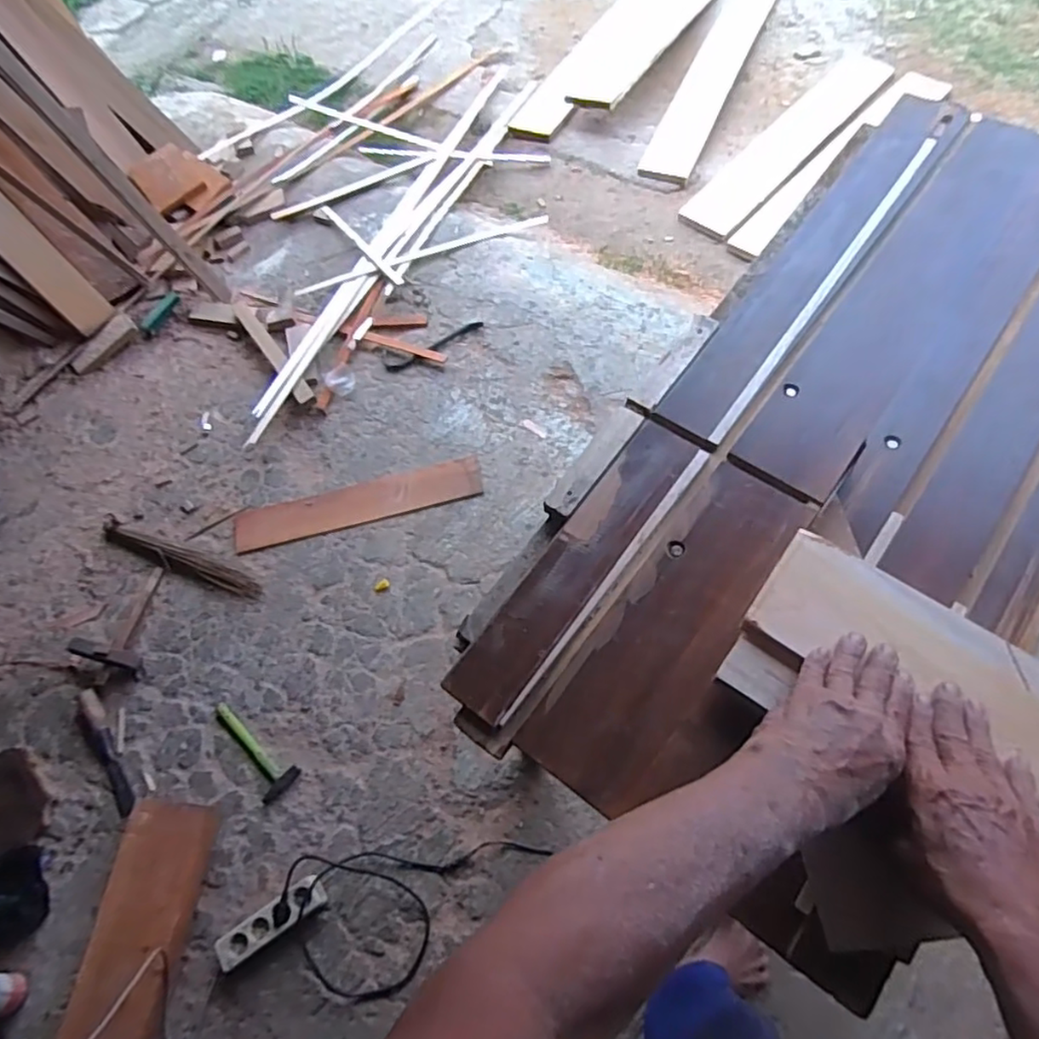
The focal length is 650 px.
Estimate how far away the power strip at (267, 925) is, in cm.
121.0
